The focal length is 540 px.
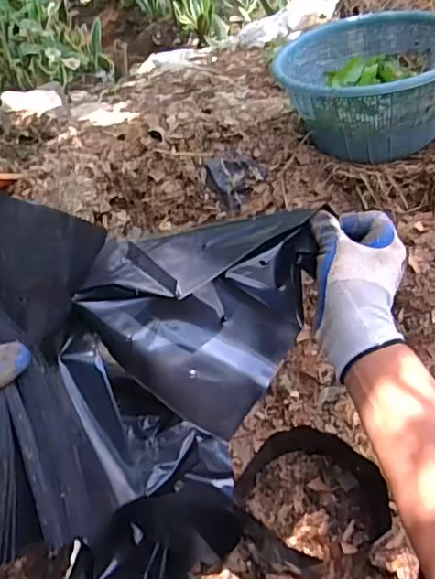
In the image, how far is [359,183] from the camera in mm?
976

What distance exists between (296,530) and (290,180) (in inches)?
23.62

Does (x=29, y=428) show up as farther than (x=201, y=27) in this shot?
No

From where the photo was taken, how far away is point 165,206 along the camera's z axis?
103.3 cm

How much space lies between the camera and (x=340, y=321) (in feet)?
1.398

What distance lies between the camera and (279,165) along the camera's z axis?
3.381 feet

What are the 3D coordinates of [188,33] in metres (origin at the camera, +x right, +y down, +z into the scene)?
(-0.138, -1.198, 2.456)

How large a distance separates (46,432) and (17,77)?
2330 mm

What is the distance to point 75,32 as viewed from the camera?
7.974 ft

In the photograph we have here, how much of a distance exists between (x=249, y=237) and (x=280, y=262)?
0.039 m

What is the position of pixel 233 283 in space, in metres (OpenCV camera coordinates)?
(0.015, -0.007, 0.485)

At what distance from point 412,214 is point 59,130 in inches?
40.53

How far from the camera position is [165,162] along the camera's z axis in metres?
1.026

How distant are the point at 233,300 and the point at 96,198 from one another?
637mm

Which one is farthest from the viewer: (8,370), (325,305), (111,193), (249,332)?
(111,193)

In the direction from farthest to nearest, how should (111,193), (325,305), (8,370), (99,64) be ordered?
(99,64), (111,193), (325,305), (8,370)

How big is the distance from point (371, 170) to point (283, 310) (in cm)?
59.6

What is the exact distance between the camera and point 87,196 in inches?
40.97

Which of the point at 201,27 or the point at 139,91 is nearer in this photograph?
the point at 139,91

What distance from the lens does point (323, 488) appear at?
71.9 cm

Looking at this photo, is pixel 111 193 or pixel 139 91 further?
pixel 139 91

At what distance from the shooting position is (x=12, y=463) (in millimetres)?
378

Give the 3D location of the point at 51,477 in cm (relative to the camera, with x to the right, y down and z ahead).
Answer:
(-10.7, 12.1, 37.9)
